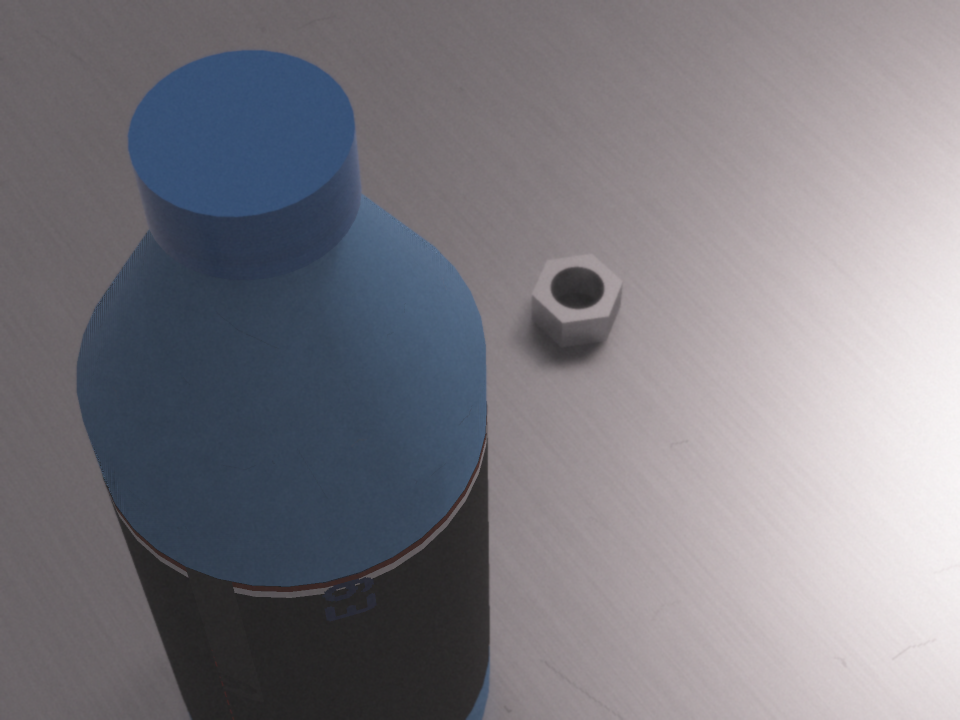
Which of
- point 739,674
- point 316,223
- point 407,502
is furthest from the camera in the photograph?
point 739,674

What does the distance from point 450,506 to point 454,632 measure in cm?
4.3

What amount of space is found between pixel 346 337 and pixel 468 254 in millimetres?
190

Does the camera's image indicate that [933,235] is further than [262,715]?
Yes

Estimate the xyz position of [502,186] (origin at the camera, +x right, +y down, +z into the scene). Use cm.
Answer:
(0.6, -4.5, 44.0)

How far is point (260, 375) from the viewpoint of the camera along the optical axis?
0.778 ft

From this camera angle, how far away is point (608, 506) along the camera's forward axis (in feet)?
1.260

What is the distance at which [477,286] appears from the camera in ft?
1.381

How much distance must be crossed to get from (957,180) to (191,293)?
0.264 meters

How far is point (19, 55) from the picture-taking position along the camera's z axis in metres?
0.469

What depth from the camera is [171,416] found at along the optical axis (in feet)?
0.799

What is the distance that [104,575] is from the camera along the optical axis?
14.76 inches

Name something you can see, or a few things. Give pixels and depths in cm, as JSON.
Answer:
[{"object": "nut", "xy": [576, 280], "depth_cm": 41.5}]

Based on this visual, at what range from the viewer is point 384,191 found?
17.29 inches

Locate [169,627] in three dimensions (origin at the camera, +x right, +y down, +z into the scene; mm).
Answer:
(-54, 46, 294)

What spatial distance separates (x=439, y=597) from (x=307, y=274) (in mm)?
76

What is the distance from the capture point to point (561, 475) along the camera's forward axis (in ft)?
1.276
